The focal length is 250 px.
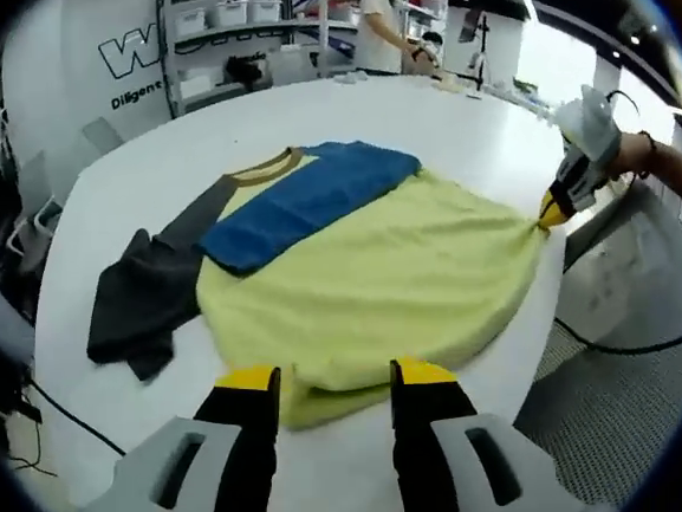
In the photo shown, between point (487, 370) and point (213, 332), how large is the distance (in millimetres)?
217

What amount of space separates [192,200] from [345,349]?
11.43 inches

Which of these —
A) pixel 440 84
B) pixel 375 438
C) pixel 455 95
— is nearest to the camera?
pixel 375 438

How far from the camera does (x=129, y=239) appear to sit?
9.88 inches

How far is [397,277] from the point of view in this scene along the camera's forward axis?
217 mm

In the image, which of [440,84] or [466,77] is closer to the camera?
[440,84]

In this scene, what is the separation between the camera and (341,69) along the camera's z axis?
222.2cm

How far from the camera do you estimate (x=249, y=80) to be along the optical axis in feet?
5.461

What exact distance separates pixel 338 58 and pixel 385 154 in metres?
3.431

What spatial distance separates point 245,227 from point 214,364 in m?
0.147

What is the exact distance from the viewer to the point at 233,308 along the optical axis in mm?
192

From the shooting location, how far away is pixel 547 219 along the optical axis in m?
0.255

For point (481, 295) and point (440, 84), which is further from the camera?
point (440, 84)

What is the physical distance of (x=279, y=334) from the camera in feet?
0.587

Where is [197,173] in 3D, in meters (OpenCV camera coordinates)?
(-0.243, -0.140, 0.360)

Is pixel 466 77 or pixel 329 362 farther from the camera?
pixel 466 77

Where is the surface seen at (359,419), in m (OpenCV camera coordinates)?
(0.013, 0.105, 0.137)

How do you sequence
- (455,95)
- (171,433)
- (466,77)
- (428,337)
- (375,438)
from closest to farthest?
(171,433)
(375,438)
(428,337)
(455,95)
(466,77)

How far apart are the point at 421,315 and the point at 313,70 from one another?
98.70 inches

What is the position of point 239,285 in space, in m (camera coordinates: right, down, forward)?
(-0.089, 0.026, 0.207)

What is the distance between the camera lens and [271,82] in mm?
1754

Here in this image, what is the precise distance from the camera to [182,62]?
1495 millimetres

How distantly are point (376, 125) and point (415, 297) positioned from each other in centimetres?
43.7
